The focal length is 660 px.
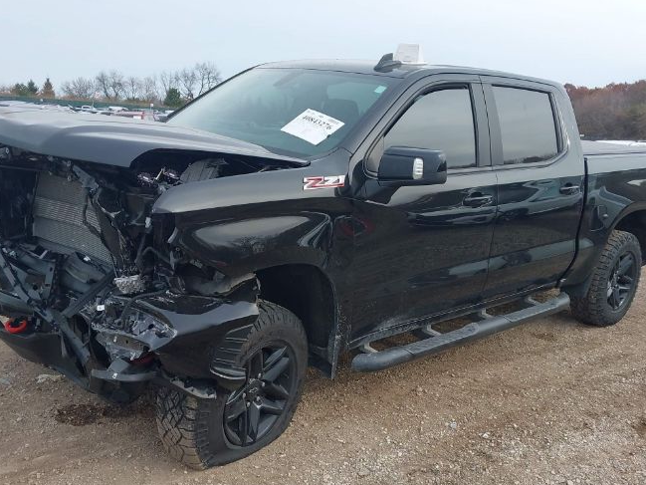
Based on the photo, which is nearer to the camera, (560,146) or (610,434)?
(610,434)

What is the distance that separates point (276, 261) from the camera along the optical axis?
3009mm

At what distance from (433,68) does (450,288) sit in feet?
4.34

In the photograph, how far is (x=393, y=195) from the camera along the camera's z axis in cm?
347

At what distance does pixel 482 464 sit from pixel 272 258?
1586 millimetres

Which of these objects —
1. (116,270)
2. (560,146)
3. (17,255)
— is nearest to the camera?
(116,270)

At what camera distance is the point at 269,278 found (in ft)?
11.2

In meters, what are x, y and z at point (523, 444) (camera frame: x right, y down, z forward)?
(1.12, 1.13, 3.65)

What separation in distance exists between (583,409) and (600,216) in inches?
66.1

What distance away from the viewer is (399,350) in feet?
12.3

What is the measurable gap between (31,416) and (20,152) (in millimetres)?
1456

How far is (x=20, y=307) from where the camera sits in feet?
10.5

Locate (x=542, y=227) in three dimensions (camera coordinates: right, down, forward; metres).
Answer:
(1.52, -0.10, 4.55)

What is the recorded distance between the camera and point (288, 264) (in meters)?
3.14

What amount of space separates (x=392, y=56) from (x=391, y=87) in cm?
53

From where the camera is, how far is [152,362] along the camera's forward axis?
9.36 feet

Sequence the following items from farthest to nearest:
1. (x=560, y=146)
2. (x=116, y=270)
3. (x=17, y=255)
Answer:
(x=560, y=146)
(x=17, y=255)
(x=116, y=270)

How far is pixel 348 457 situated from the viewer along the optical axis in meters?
3.40

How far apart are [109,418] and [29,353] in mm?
639

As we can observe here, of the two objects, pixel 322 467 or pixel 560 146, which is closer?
pixel 322 467

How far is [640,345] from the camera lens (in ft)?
17.6

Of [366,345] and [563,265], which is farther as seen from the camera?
[563,265]

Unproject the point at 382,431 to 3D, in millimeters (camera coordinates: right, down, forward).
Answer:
(337, 1067, 3685)
